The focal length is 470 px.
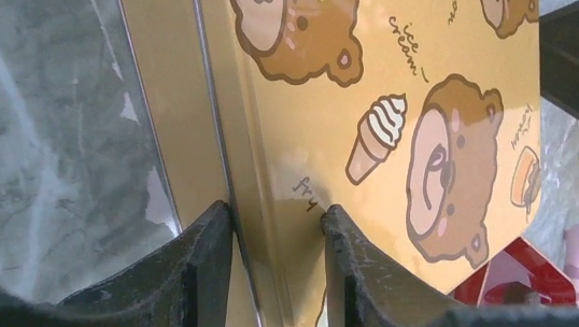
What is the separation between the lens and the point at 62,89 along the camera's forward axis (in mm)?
155

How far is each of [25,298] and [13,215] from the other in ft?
0.09

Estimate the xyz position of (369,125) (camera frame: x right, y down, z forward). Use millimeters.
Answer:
(27, -13, 158)

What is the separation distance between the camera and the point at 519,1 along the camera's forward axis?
0.21m

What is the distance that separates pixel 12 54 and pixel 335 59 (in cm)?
10.1

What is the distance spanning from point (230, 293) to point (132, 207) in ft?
0.16

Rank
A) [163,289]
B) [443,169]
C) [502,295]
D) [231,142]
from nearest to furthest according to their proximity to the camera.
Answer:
[163,289], [231,142], [443,169], [502,295]

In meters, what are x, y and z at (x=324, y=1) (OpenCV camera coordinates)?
(0.011, -0.050, 0.141)

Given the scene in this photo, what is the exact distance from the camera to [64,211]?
15.7 cm

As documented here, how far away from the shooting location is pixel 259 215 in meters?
0.14

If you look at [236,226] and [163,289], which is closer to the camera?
[163,289]

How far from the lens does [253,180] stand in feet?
0.44

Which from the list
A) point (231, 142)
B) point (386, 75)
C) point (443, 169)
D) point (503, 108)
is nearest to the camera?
point (231, 142)

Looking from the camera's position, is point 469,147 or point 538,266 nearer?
point 469,147

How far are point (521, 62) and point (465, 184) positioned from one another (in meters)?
0.07

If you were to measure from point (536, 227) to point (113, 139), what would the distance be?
0.35 metres

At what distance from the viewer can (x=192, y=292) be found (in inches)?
3.50

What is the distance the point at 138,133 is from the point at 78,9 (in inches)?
1.83

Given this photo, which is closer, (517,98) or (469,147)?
(469,147)

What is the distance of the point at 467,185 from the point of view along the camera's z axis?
20.2 cm

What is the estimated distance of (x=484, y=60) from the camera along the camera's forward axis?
20.1 cm

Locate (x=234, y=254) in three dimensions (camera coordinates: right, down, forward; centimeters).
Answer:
(-1.7, 2.8, 14.2)

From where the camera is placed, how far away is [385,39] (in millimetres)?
159
